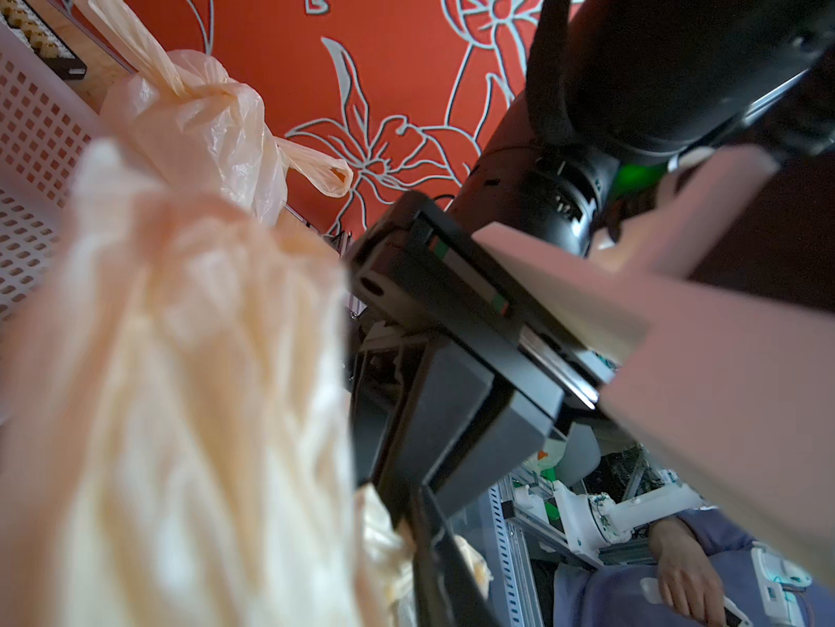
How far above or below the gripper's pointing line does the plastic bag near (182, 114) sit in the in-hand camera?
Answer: Around 0.087 m up, I think.
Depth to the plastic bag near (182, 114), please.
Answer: I'd estimate 0.326 m.
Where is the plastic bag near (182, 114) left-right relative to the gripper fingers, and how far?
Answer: Probably 0.172 m left.
